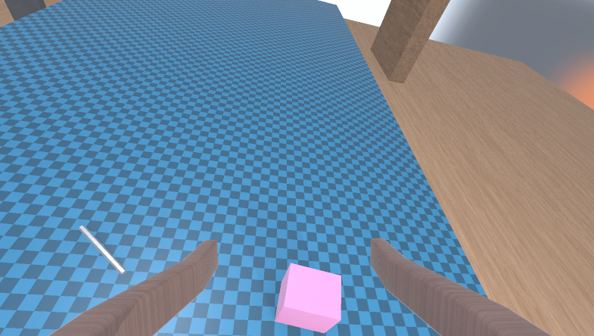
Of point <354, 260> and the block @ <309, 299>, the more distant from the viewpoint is point <354, 260>.
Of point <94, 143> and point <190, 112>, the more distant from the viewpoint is point <190, 112>.
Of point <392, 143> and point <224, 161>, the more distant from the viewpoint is point <392, 143>.
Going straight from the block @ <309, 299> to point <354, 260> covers 0.115 metres.
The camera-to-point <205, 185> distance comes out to 0.363 metres.
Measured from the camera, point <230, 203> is 0.352 metres away.
